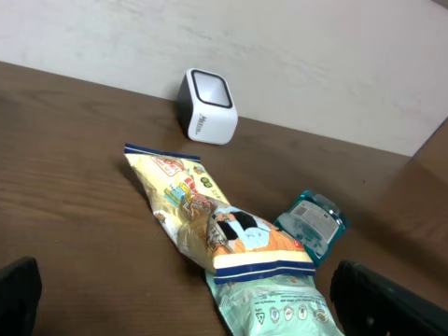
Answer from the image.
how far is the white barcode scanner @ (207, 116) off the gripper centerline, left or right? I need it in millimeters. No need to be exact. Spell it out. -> thirty-seven millimetres right
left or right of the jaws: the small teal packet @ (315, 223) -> right
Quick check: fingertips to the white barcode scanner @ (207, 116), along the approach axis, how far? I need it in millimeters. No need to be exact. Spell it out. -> four hundred seven millimetres
